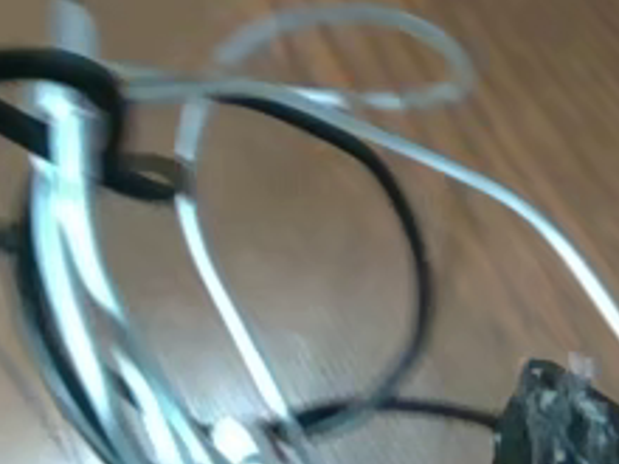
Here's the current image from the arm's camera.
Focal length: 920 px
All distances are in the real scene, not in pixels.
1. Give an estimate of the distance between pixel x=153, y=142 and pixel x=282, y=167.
6.8 cm
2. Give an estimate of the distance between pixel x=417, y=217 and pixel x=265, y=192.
6.8 cm
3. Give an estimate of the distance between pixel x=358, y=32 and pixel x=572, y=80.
9.3 cm
